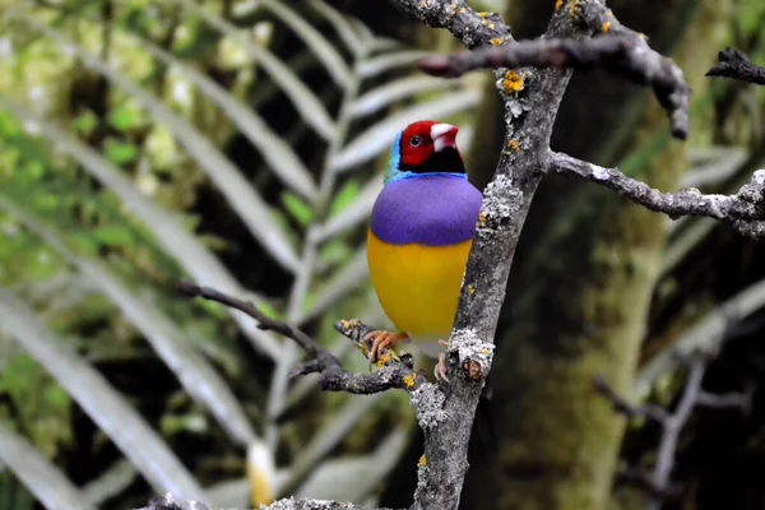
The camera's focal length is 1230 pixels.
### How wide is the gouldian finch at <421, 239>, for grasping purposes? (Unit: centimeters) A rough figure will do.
4 centimeters wide.

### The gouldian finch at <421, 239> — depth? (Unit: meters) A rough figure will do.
The depth is 0.47 meters.

